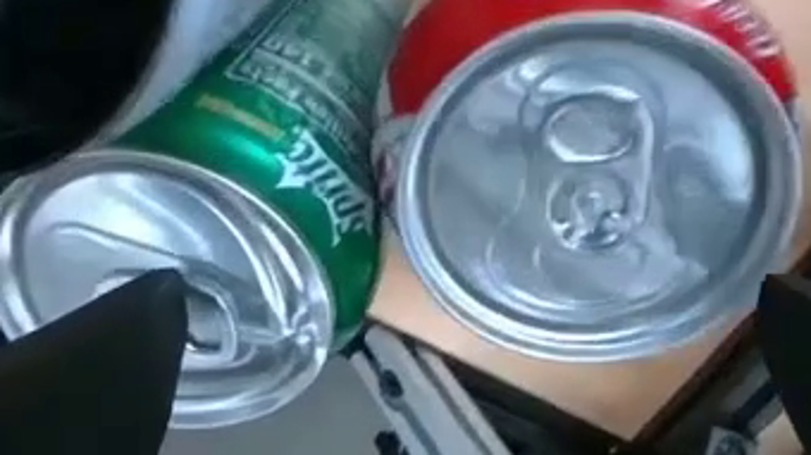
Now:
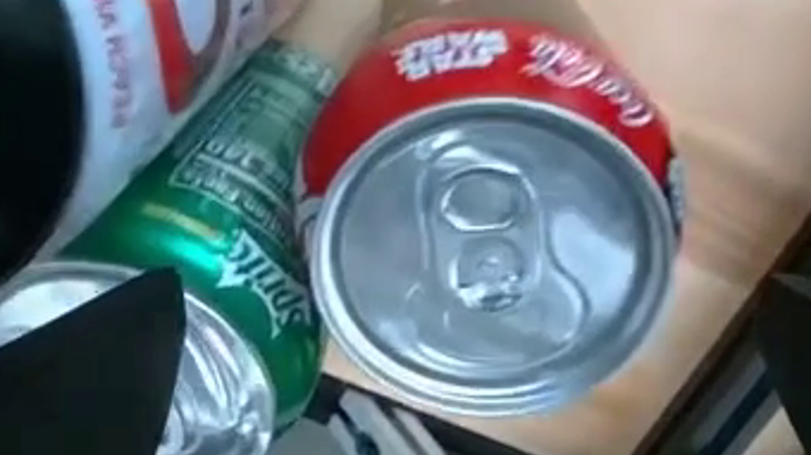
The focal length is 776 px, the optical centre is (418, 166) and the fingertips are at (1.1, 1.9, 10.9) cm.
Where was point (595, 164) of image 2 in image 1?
[716, 95]
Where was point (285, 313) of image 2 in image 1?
[346, 220]
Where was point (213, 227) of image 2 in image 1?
[272, 124]
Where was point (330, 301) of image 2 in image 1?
[411, 227]
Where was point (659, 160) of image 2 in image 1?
[784, 96]
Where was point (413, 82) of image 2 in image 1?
out of view
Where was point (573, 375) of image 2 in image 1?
[667, 324]
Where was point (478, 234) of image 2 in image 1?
[581, 165]
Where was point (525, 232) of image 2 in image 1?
[634, 166]
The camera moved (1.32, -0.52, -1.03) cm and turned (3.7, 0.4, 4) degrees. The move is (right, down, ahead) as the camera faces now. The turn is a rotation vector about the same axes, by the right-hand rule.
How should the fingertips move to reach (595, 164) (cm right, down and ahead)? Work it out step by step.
Same point in image 1: (716, 95)
Lens distortion: small
With the camera's turn undone = (716, 95) rotated by (-3.7, -0.4, -4) degrees = (705, 125)
Shift in x = 705 - 595 = 110 px
Pixels from centre = 705 - 418 = 287 px
Depth = (focal length · move right - pixels from centre · move ahead) / shift = (776 · 1.32 - 287 · (-1.03)) / 110 = (1024.32 - (-295.61)) / 110 = 1319.93 / 110 = 12.0 cm
Right of the camera = (x - centre x) · depth / focal length = (595 - 418) · 12.0 / 776 = 2.7 cm
Down from the camera = (y - centre y) · depth / focal length = (164 - 166) · 12.0 / 776 = 0.0 cm
Offset = (right, down, depth) - fingertips = (2.7, 0.0, 12.0) - (1.1, 1.9, 10.9) = (1.6, -1.9, 1.1) cm
Between the fingers? no
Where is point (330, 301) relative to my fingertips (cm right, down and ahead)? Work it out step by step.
Same point in image 1: (411, 227)
Lens distortion: small
With the camera's turn undone = (411, 227) rotated by (-3.7, -0.4, -4) degrees = (412, 278)
Shift in x = 412 - 330 = 82 px
Pixels from centre = 412 - 418 = -6 px
Depth = (focal length · move right - pixels from centre · move ahead) / shift = (776 · 1.32 - (-6) · (-1.03)) / 82 = (1024.32 - 6.18) / 82 = 1018.14 / 82 = 12.4 cm
Right of the camera = (x - centre x) · depth / focal length = (330 - 418) · 12.4 / 776 = -1.4 cm
Down from the camera = (y - centre y) · depth / focal length = (301 - 166) · 12.4 / 776 = 2.2 cm
Offset = (right, down, depth) - fingertips = (-1.4, 2.2, 12.4) - (1.1, 1.9, 10.9) = (-2.5, 0.3, 1.5) cm
Between the fingers? maybe
